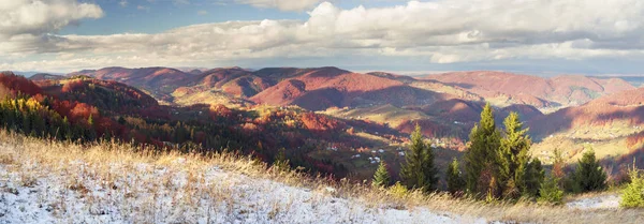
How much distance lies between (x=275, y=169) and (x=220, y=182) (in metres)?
3.87

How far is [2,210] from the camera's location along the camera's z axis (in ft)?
27.7

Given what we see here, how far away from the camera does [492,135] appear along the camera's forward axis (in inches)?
1572

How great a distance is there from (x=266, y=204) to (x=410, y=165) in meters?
43.6

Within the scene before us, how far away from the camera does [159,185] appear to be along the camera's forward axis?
1133 cm

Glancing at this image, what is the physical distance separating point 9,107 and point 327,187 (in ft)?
279

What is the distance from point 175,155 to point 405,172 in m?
41.7

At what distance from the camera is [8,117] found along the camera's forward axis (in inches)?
2628

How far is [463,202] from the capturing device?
15984mm

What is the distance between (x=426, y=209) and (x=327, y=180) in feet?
17.8

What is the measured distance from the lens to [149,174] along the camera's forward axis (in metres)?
12.4

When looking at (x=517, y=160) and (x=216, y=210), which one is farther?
(x=517, y=160)

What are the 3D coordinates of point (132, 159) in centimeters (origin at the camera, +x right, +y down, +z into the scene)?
(-748, 186, 1427)

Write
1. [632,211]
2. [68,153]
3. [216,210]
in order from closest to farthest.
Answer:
[216,210] < [68,153] < [632,211]

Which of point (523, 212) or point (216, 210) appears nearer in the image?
point (216, 210)

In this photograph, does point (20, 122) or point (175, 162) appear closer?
point (175, 162)

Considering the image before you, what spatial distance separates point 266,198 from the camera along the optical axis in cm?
1167

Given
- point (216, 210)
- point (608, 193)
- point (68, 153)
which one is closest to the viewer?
point (216, 210)

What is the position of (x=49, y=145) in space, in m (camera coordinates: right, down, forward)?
(-11.46, 1.40, 15.23)

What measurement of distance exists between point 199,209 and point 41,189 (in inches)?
173

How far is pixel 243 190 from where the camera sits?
1210 centimetres

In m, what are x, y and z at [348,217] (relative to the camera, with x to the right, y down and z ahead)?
(0.81, 3.23, 11.11)

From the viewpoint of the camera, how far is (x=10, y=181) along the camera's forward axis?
10.1 m
